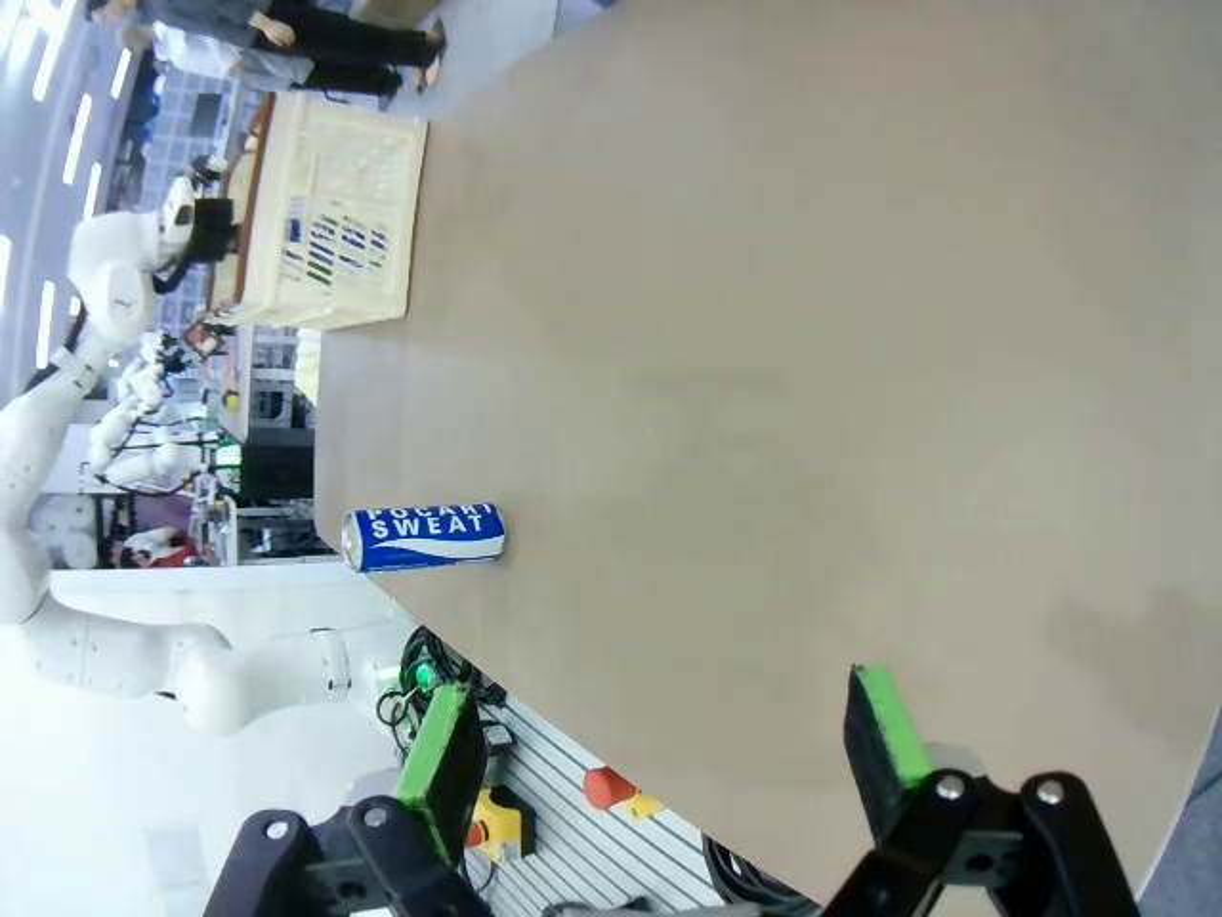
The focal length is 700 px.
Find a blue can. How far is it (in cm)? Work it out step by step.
Pixel: (424, 537)
Opposite edges: (342, 542), (504, 534)
Size in the image = √((504 - 342)² + (542 - 534)²) = 162 px
True size ≈ 12.6 cm
Depth = focal length · true size / size in the image = 700 · 12.6 / 162 = 54.4 cm
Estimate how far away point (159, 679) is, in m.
0.78
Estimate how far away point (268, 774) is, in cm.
124.9
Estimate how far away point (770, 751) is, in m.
0.34
